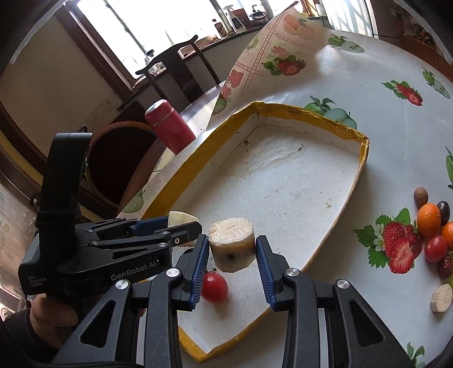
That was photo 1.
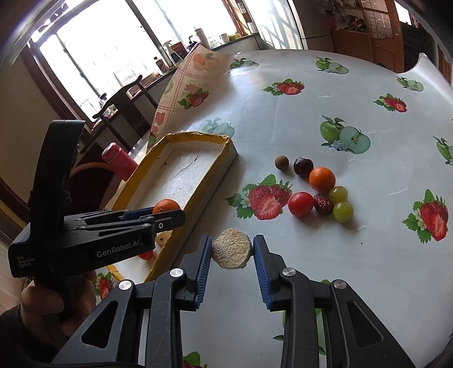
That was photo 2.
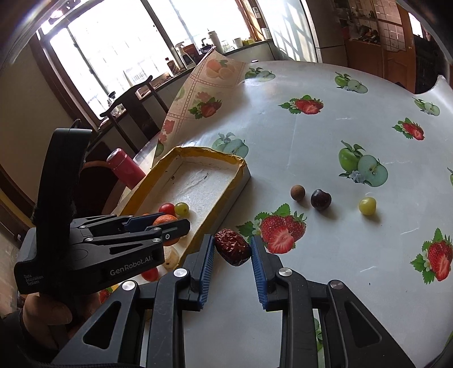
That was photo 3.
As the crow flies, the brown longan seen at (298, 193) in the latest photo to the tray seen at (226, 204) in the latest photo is 104 mm.
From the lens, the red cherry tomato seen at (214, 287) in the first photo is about 147 mm away.
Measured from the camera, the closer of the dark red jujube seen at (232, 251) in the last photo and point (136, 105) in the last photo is the dark red jujube seen at (232, 251) in the last photo.
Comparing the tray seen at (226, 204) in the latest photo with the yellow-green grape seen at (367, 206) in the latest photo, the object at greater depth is the tray.
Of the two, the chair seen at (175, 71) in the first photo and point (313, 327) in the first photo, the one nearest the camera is point (313, 327) in the first photo.
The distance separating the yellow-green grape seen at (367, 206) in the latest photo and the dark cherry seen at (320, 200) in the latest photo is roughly 68 mm.
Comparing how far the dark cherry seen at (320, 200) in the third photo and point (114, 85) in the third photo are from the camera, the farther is point (114, 85) in the third photo.
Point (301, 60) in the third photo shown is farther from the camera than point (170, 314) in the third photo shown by 1087 mm.
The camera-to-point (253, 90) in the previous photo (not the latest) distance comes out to 356 mm.
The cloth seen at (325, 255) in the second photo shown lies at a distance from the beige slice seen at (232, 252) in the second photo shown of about 119 mm.
